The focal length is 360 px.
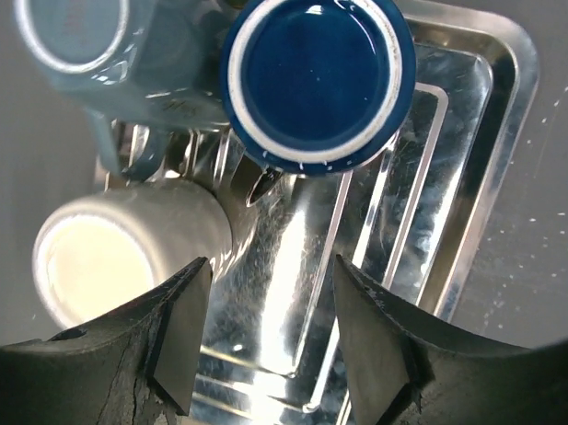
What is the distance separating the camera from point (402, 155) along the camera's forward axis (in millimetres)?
226

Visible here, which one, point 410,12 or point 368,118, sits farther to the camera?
point 410,12

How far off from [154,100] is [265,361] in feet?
0.665

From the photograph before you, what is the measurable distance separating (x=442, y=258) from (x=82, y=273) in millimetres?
211

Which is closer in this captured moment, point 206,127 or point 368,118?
point 368,118

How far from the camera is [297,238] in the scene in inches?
9.78

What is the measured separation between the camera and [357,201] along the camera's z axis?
0.775ft

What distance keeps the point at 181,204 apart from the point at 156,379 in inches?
5.58

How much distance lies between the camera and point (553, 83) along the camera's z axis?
0.205 meters

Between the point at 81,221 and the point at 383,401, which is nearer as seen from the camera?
the point at 383,401

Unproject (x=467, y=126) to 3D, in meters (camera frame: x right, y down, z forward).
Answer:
(0.110, -0.052, 0.216)

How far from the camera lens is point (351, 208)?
0.238m

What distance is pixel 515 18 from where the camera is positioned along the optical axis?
0.665ft

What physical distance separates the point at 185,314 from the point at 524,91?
0.692 feet

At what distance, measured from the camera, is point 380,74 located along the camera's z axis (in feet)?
0.463

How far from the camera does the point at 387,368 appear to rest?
0.259 feet

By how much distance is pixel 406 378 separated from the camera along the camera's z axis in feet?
0.221

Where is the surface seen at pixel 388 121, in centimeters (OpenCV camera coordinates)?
(4.2, -3.6, 14.4)

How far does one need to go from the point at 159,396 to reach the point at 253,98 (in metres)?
0.116

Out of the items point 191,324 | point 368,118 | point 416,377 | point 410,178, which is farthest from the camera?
point 410,178

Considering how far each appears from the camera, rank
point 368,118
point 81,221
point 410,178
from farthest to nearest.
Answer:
point 410,178
point 81,221
point 368,118

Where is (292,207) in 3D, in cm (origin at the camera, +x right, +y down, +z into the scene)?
(0.6, -0.3, 24.5)

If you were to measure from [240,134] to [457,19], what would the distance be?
5.56 inches
